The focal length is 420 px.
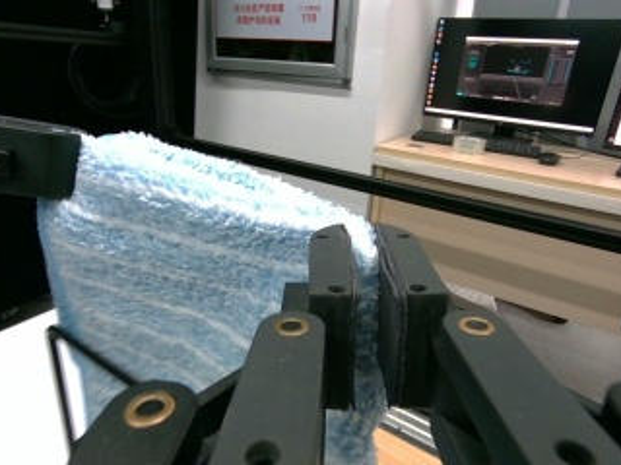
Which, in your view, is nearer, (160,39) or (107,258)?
(107,258)

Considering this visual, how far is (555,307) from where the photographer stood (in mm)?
1227

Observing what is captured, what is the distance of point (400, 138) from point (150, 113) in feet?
2.911

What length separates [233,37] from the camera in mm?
1536

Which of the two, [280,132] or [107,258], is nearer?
[107,258]

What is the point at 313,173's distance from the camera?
1180mm

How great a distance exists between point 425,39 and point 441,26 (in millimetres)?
103

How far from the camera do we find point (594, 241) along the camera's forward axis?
32.54 inches

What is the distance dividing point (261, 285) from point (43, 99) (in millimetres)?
1491

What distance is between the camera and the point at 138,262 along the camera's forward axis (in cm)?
14.2

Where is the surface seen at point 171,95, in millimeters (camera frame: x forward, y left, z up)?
(1477, 481, 477)

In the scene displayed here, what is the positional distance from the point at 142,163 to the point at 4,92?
1391 millimetres

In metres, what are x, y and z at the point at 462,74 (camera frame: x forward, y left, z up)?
(1.554, -0.571, 0.592)

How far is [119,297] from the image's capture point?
0.476ft

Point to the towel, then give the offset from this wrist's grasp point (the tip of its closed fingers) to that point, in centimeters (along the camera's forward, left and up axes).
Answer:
[195,262], offset (1.9, 4.8, -0.1)

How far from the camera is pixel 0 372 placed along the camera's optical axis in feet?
1.710

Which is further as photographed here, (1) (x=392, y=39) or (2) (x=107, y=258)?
(1) (x=392, y=39)

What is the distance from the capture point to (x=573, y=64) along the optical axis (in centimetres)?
134.8
